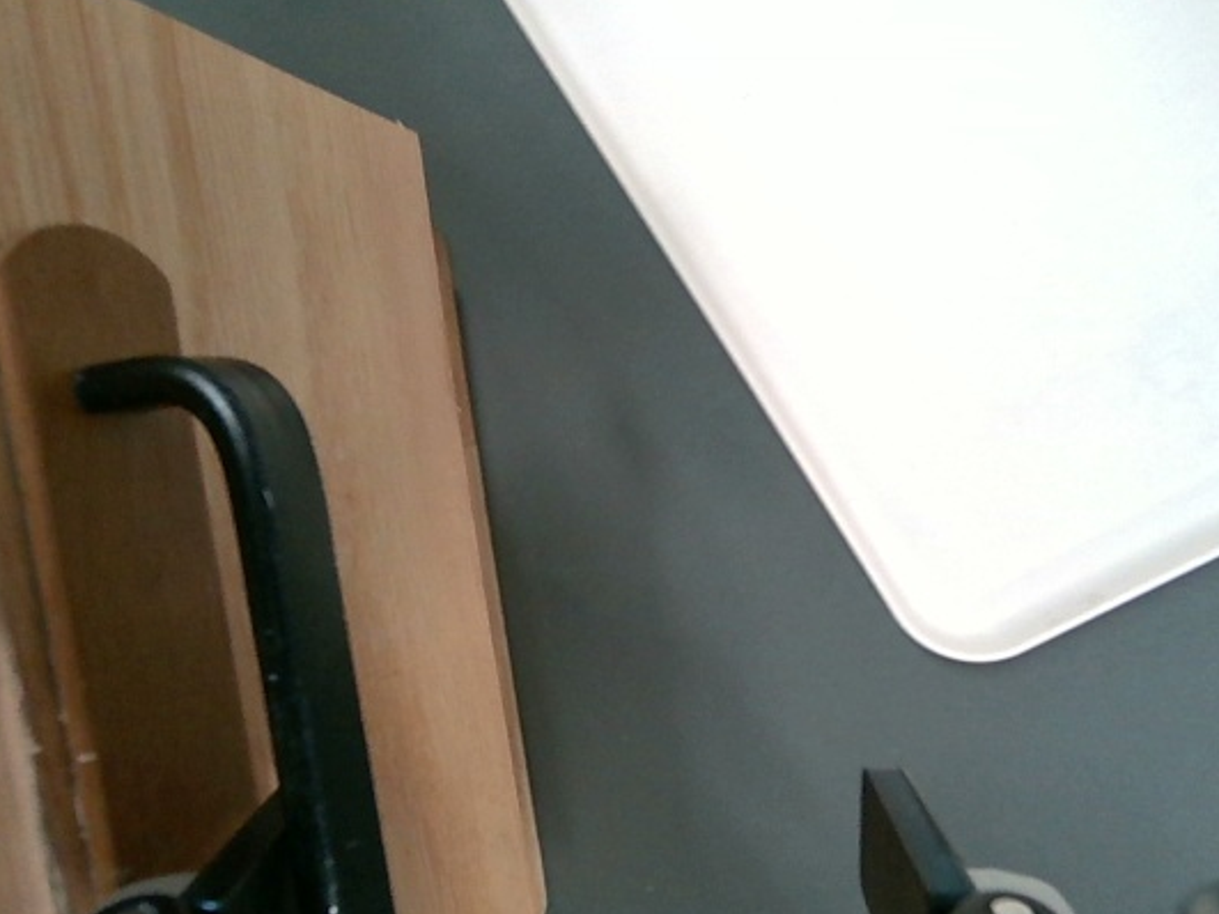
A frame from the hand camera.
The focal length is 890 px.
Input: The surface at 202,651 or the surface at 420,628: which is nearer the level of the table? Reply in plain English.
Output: The one that's lower is the surface at 420,628.
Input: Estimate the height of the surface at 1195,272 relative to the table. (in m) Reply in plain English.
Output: The surface at 1195,272 is 0.000 metres above the table.
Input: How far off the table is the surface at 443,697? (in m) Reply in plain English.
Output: The surface at 443,697 is 0.189 metres above the table.
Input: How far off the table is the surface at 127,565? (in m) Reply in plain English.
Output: The surface at 127,565 is 0.272 metres above the table.
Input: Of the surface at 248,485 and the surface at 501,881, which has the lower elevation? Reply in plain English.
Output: The one that's lower is the surface at 501,881.
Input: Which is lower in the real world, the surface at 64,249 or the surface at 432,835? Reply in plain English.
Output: The one that's lower is the surface at 432,835.
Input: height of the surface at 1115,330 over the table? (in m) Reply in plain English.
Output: The surface at 1115,330 is 0.000 metres above the table.
